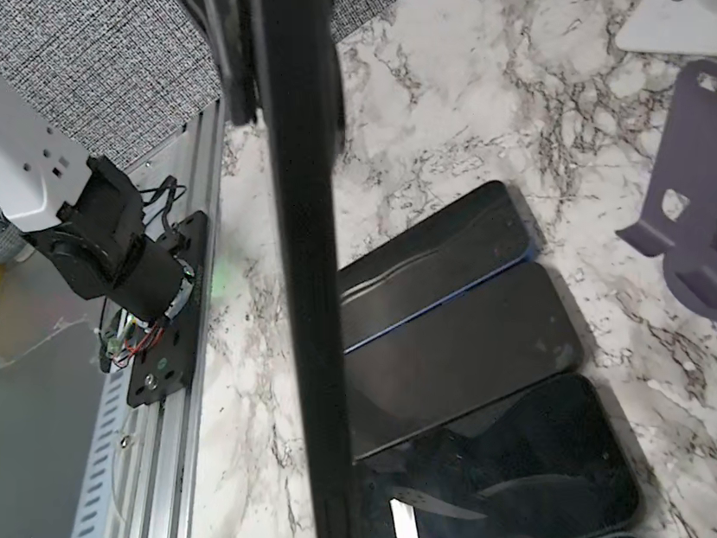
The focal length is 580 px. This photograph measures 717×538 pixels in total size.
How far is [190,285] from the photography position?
1.723ft

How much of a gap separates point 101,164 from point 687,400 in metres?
0.419

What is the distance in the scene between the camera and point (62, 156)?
1.363 ft

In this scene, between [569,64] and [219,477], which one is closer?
[219,477]

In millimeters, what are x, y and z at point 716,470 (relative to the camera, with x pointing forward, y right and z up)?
(257, 148, -79)

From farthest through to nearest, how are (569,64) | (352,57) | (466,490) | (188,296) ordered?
(352,57) → (188,296) → (569,64) → (466,490)

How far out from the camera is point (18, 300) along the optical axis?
29.43 inches

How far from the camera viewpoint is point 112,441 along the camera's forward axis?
0.479 m

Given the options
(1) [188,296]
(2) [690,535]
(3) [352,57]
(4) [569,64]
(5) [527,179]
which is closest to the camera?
(2) [690,535]

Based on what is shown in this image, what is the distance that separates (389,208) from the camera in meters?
0.457

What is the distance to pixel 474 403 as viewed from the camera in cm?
31.9

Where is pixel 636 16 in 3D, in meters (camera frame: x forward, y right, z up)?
(0.411, 0.189, 0.162)

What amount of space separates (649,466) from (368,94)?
0.394 m

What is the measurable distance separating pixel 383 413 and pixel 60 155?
0.960 ft

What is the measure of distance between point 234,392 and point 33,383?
1.039 ft

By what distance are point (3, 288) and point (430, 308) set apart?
2.348 feet

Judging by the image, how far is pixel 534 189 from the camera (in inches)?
15.26

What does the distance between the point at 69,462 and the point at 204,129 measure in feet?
1.322

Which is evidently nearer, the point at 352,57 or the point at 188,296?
the point at 188,296

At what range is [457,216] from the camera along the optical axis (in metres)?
0.396

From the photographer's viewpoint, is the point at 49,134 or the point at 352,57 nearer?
the point at 49,134

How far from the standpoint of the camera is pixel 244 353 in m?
0.454

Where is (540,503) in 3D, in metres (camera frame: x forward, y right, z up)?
(0.275, 0.082, -0.100)
